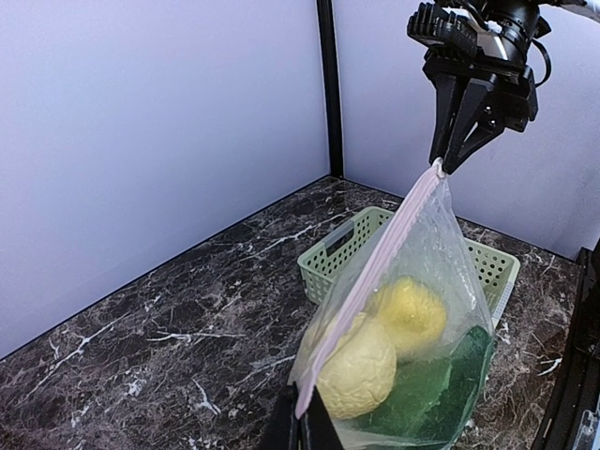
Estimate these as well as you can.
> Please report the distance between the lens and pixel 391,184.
34.2 inches.
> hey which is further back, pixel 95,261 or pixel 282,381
Pixel 95,261.
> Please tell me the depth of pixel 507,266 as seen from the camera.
16.5 inches.
